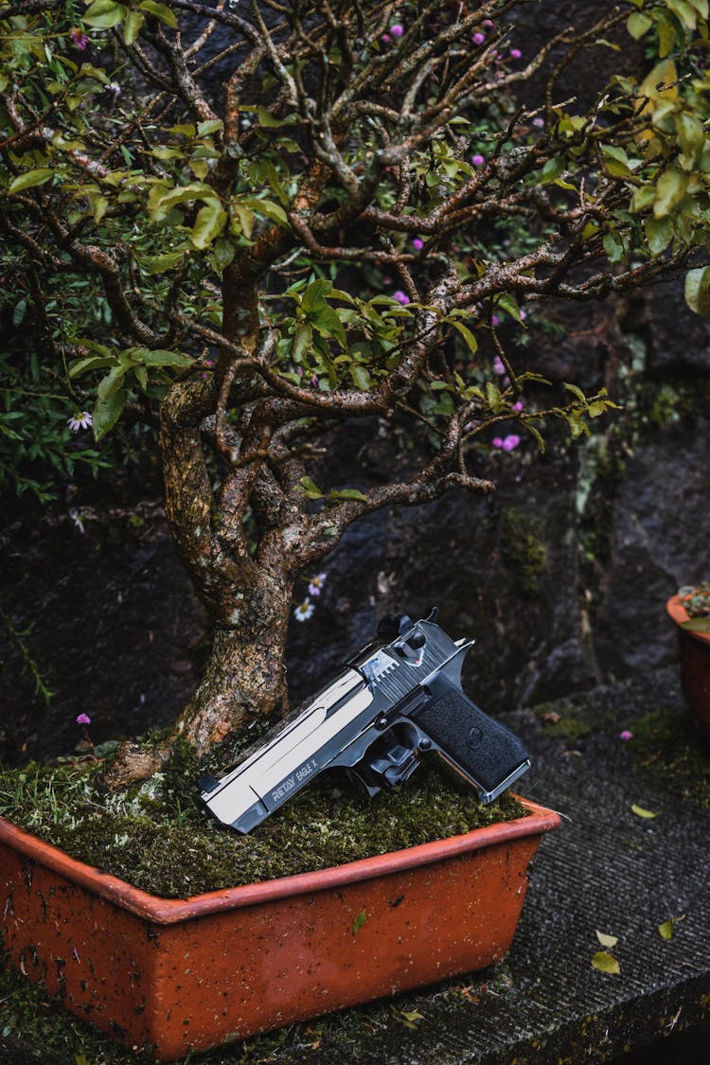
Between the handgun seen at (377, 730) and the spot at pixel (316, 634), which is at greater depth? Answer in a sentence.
It would be the spot at pixel (316, 634).

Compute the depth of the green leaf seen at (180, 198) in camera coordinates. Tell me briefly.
Roughly 3.6 ft.

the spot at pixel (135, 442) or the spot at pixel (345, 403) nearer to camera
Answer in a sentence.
The spot at pixel (345, 403) is closest.

